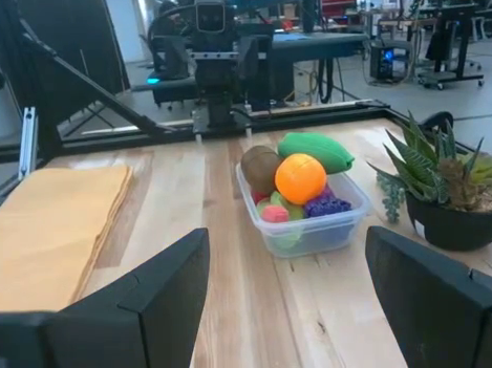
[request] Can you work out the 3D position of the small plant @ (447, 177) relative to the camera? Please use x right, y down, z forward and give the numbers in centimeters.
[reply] (16.7, -0.3, 29.6)
